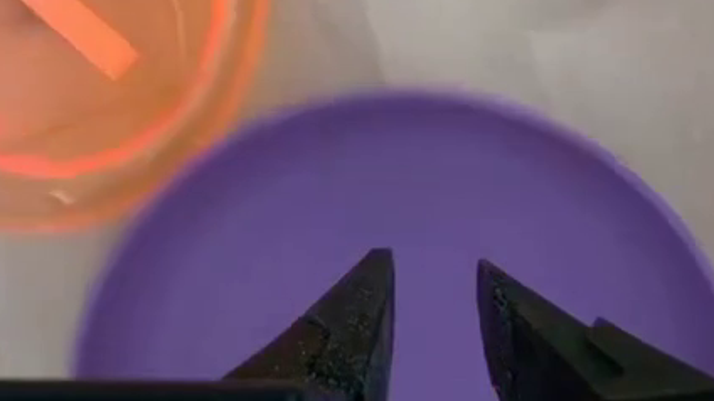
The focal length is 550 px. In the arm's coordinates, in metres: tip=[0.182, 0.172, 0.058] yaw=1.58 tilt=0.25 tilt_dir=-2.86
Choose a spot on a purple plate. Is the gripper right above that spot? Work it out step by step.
Purple plate: pixel (509, 221)
Spot straight below the gripper: (422, 211)
Offset right in the picture ≈ 0.026 m
Offset up in the picture ≈ -0.003 m
Picture right, in the arm's axes = (cos(yaw), sin(yaw)) = (cos(1.58), sin(1.58)) = (-0.009, 1.000)
Picture up, in the arm's axes = (-sin(yaw), cos(yaw)) = (-1.000, -0.009)
Move = offset right * picture right + offset up * picture up = 0.026 * (-0.009, 1.000) + (-0.003) * (-1.000, -0.009) = (0.003, 0.026) m
Target = tip + move = (0.182, 0.172) + (0.003, 0.026) = (0.185, 0.198) m
Length of the move = sqrt(0.003^2 + 0.026^2) = 0.026 m
Lined up (within 0.02 m)? 0.026 >= 0.02, so no
